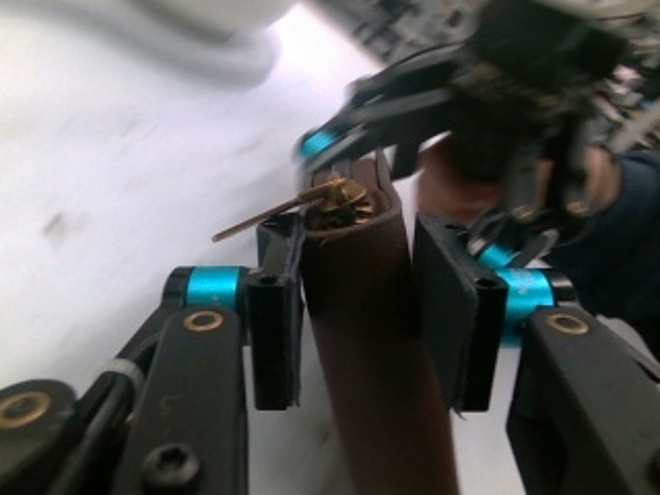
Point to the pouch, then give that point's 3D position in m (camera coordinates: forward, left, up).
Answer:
(366, 372), at (0.107, -0.009, -0.030)

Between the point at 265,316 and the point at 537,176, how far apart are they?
0.142 m

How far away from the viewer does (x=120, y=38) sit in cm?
25.5

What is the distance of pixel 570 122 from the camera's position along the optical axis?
19.5 cm

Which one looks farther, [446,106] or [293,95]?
[293,95]

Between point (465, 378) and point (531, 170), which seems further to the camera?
point (531, 170)

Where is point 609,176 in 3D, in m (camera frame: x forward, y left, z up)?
(0.255, -0.157, 0.040)

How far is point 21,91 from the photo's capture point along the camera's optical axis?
190 millimetres

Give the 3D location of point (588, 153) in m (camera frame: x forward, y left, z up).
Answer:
(0.188, -0.107, 0.039)

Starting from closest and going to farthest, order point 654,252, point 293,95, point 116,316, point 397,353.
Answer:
point 397,353
point 116,316
point 654,252
point 293,95

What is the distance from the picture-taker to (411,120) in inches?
7.91

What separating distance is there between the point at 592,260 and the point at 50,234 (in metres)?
0.293

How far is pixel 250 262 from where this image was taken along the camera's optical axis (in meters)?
0.199

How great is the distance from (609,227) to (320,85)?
262 mm

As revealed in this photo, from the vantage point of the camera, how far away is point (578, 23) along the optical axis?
0.172m

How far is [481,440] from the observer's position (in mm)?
210

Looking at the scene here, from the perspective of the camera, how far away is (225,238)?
19.8 centimetres

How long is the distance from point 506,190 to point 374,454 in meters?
0.114
